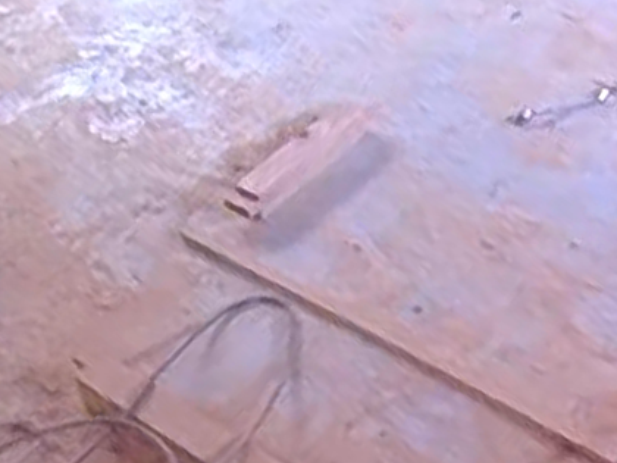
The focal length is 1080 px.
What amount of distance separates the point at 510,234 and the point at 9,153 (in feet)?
2.943

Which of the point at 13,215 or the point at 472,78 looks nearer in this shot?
the point at 13,215

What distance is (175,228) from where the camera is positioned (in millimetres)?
1746

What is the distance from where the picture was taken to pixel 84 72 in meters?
2.133

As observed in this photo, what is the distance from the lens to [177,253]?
1.712 meters

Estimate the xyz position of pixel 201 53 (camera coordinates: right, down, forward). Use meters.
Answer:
(-0.217, -0.362, 2.172)

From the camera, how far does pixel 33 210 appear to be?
5.885 ft

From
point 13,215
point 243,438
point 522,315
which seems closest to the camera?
point 243,438

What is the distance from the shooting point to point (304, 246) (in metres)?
1.723

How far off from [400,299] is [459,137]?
1.319 feet

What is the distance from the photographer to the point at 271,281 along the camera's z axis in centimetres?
167.4

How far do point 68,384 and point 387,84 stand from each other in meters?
0.883

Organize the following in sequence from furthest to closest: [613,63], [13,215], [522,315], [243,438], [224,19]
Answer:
1. [224,19]
2. [613,63]
3. [13,215]
4. [522,315]
5. [243,438]

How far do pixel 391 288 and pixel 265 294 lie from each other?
0.191 metres

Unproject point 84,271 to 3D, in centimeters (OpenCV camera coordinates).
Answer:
(-35.0, 6.1, 168.0)

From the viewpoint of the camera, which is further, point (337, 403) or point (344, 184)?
point (344, 184)

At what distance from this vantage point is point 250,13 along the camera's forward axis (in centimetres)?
231.9

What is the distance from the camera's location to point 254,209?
178.2 cm

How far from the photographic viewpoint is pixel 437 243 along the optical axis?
66.96 inches

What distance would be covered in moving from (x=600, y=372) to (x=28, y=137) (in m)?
1.096

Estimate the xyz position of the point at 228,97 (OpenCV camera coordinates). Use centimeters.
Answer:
(-15.2, -25.4, 203.5)

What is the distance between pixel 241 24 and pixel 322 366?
99.8cm

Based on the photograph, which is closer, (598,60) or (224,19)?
(598,60)
